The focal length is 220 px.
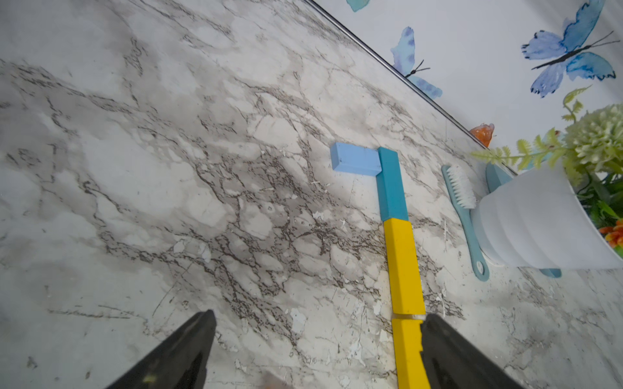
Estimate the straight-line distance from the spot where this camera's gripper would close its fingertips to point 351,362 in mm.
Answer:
124

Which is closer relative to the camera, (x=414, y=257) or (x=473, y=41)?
(x=414, y=257)

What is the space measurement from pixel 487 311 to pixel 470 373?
0.945 ft

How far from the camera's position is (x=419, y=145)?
0.346 m

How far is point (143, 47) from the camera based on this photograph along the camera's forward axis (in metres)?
0.206

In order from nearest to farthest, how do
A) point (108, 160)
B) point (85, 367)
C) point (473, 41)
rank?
point (85, 367) < point (108, 160) < point (473, 41)

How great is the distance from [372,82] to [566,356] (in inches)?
18.61

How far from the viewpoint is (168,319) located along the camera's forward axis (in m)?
0.145

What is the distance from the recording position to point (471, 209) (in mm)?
328

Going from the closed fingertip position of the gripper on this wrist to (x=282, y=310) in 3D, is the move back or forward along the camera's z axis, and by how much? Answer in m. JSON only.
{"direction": "forward", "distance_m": 0.081}

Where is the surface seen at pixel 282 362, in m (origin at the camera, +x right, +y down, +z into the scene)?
(-0.024, 0.115, 0.164)

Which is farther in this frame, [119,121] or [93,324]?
[119,121]

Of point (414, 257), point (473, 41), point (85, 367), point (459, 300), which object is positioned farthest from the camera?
point (473, 41)

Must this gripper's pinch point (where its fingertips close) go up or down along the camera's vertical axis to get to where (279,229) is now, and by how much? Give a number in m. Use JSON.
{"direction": "up", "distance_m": 0.023}

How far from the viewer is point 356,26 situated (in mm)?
391

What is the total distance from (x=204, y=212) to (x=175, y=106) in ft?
0.323

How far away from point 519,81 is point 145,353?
59.2 centimetres

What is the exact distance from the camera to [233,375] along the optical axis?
14.9cm

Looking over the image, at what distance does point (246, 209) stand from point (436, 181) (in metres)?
0.281

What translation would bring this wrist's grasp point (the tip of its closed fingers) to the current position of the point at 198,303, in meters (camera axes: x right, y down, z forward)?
(-0.083, 0.020, 0.060)

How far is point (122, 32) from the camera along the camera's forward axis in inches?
7.98

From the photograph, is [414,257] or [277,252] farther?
[414,257]

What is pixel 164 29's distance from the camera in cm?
22.4

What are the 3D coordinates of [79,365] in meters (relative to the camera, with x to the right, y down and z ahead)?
(-0.132, 0.088, 0.122)

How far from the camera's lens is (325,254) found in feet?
0.687

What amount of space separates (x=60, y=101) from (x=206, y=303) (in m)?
0.178

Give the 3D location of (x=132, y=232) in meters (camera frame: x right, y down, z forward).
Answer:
(-0.128, 0.023, 0.153)
